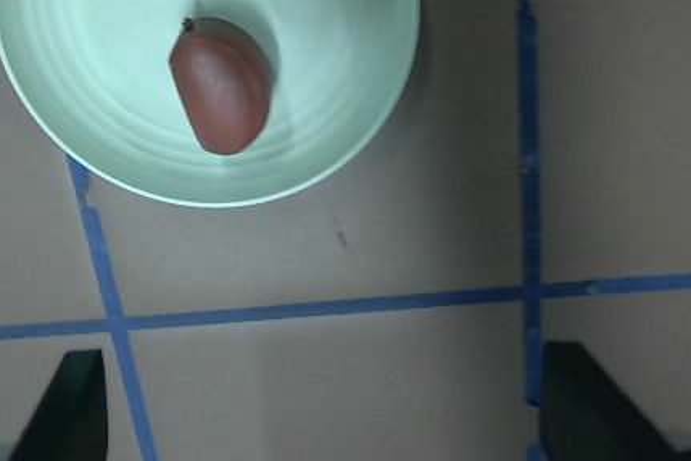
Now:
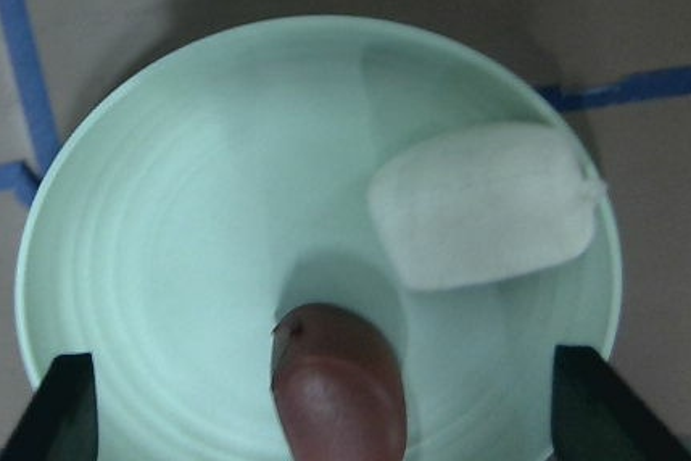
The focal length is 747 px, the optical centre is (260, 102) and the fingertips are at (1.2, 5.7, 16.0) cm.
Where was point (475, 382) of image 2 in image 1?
[330, 90]
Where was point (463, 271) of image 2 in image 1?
out of view
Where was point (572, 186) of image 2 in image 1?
out of view
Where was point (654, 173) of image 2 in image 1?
out of view
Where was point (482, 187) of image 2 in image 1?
out of view
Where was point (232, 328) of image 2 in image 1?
[150, 41]
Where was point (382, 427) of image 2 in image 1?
[250, 92]
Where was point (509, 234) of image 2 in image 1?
out of view
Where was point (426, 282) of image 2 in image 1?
out of view
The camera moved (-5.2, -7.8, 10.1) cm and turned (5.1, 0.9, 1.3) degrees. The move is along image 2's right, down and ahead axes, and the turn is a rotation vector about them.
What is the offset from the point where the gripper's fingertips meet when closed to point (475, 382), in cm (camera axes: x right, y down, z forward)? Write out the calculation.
In image 1: (330, 90)
Lens distortion: small
Without the rotation = (330, 90) rotated by (-5.1, -0.9, -1.3) degrees = (319, 155)
Shift in y = 155 - 382 = -227 px
Pixels from centre = 155 - 102 = 53 px
Depth = (focal length * move down - pixels from centre * move ahead) / shift = (747 * (-7.8) - 53 * 10.1) / (-227) = (-5826.6 - 535.3) / (-227) = -6361.9 / (-227) = 28.0 cm
Right of the camera = (x - centre x) * depth / focal length = (475 - 260) * 28.0 / 747 = 8.1 cm
Down from the camera = (y - centre y) * depth / focal length = (382 - 102) * 28.0 / 747 = 10.5 cm
From the fingertips = (right, down, depth) - fingertips = (8.1, 10.5, 28.0) - (1.2, 5.7, 16.0) = (6.9, 4.8, 12.0) cm
Would closing now pinch that exact spot? no
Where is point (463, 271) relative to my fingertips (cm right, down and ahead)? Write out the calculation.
In image 1: out of view, so can't triangulate
Depth by eye ≈ 22.1 cm
Right of the camera = (x - centre x) * depth / focal length = (463 - 260) * 22.1 / 747 = 6.0 cm
Down from the camera = (y - centre y) * depth / focal length = (271 - 102) * 22.1 / 747 = 5.0 cm
From the fingertips = (right, down, depth) - fingertips = (6.0, 5.0, 22.1) - (1.2, 5.7, 16.0) = (4.8, -0.7, 6.1) cm
Would closing now pinch that exact spot? no
